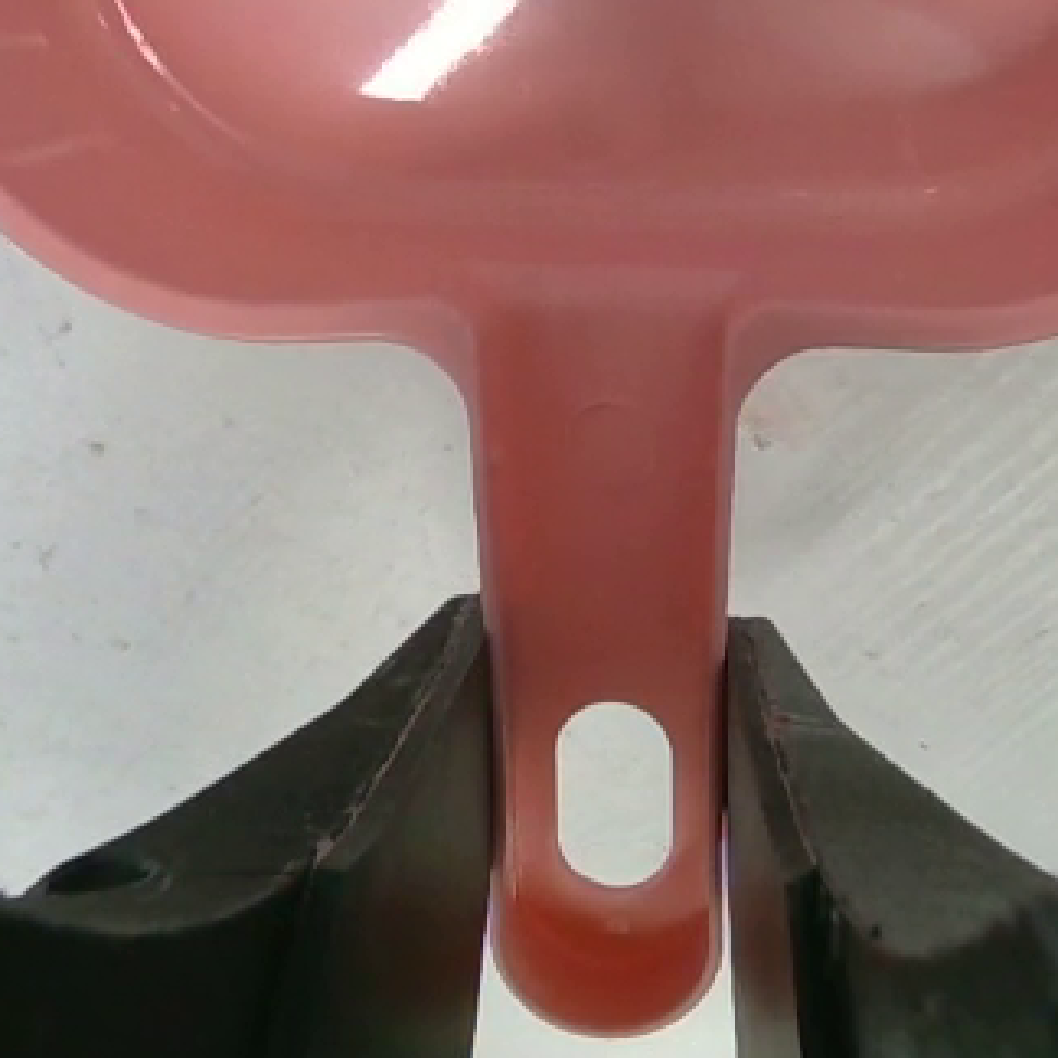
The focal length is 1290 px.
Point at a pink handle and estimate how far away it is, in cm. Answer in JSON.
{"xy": [602, 396], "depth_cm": 13.1}
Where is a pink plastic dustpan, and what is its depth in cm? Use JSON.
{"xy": [609, 50], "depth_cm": 14.5}
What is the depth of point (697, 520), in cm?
13.3
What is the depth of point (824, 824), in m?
0.085
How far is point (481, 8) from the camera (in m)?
0.143
